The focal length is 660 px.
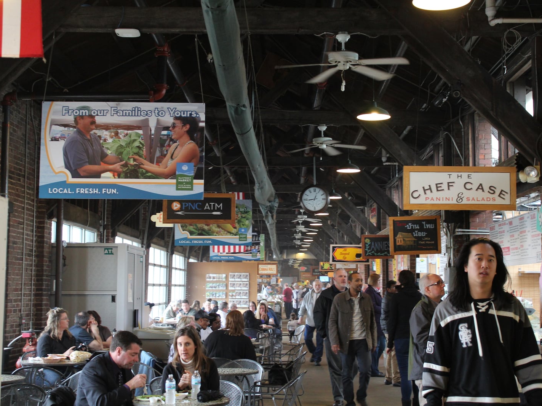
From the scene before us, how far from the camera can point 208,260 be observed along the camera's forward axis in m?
37.8

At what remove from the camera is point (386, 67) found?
11245 millimetres

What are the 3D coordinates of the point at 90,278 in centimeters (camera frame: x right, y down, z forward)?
(-346, 145, 1280)

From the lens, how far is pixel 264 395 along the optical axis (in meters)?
10.8

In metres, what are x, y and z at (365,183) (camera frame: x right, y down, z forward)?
(2.37, -0.50, 16.55)

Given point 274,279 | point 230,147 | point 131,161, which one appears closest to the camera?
point 131,161

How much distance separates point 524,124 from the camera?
782 cm

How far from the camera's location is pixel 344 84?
8.83 metres

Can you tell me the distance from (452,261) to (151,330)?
19.4 feet

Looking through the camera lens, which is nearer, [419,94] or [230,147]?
[419,94]

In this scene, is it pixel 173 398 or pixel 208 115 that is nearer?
pixel 173 398

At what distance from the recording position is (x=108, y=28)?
783 centimetres

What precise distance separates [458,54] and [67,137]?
5.14 metres

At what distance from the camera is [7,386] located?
5.83 m

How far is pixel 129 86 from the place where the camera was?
45.1ft

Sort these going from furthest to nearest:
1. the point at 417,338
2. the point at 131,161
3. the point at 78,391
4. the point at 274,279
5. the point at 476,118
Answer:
1. the point at 274,279
2. the point at 476,118
3. the point at 131,161
4. the point at 417,338
5. the point at 78,391

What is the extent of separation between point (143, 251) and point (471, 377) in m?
11.5

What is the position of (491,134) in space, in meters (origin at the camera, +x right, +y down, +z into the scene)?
(3.62, -1.13, 10.81)

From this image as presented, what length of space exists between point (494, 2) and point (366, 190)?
873 centimetres

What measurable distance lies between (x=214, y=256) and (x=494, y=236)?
16114mm

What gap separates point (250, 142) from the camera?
1069 cm

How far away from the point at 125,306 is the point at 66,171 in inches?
188

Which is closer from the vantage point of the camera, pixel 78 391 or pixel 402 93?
pixel 78 391
